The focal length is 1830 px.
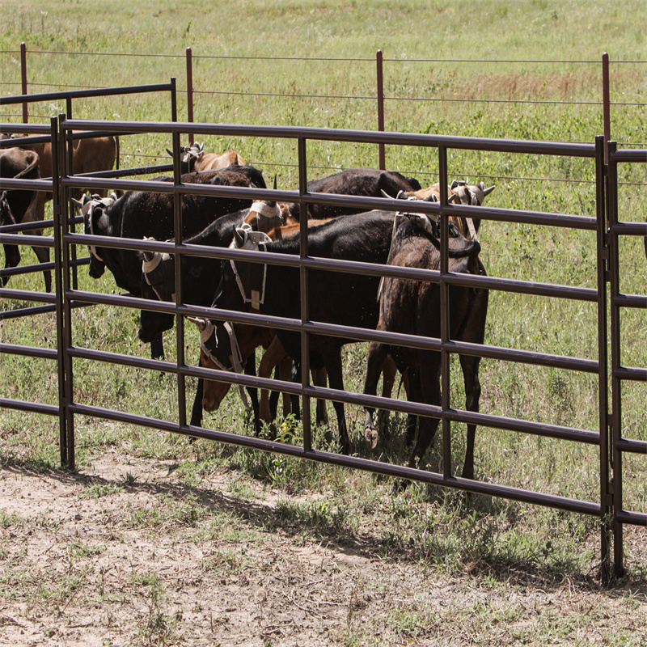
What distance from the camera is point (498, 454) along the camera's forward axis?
36.7 ft

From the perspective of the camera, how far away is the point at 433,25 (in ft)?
201

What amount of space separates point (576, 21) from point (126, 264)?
43.9 m

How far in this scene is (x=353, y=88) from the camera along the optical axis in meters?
40.7

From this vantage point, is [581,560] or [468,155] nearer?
[581,560]

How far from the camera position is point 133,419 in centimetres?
1070

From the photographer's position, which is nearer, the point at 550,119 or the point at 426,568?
the point at 426,568

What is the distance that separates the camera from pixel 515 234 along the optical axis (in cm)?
2033

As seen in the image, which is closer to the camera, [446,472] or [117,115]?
[446,472]

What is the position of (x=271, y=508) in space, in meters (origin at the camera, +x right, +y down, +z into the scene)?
(-0.28, 1.01, 9.95)

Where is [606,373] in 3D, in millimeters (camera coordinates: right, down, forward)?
(1218, 214, 7883)

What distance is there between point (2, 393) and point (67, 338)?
303 centimetres

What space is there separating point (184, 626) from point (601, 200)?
2485mm

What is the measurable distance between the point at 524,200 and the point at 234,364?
11.6 metres

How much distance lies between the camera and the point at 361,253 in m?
11.6

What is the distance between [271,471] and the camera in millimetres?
10703

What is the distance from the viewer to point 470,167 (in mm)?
25672

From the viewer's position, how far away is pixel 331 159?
91.4 ft

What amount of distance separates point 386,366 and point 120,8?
6234cm

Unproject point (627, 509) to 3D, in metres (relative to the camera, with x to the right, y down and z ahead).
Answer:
(1.57, 0.97, 9.48)

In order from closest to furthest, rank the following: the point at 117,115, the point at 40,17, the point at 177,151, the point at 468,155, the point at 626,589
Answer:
1. the point at 626,589
2. the point at 177,151
3. the point at 468,155
4. the point at 117,115
5. the point at 40,17

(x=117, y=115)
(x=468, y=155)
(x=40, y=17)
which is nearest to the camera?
(x=468, y=155)

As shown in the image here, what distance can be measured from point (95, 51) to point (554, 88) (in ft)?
63.8
